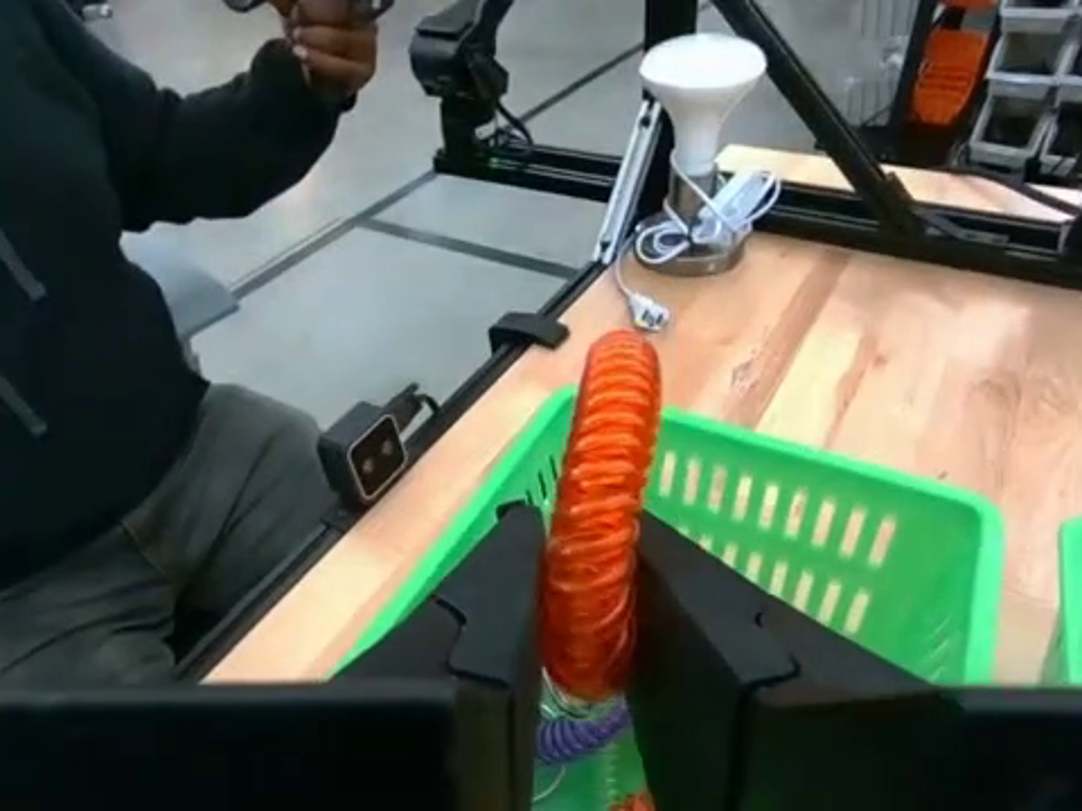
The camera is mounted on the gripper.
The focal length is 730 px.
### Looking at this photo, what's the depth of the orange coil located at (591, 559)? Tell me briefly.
Around 8.4 cm.

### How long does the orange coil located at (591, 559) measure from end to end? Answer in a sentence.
It's about 4.7 cm long.

